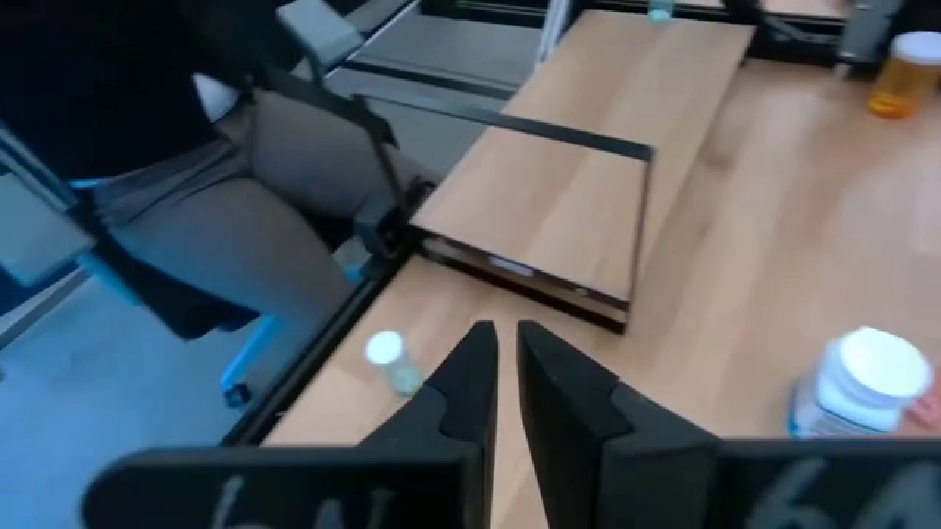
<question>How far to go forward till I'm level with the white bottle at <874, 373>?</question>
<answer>approx. 4.4 inches</answer>
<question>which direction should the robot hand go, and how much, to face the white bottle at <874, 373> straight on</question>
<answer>7.8 inches to the right, then 3.3 inches down</answer>
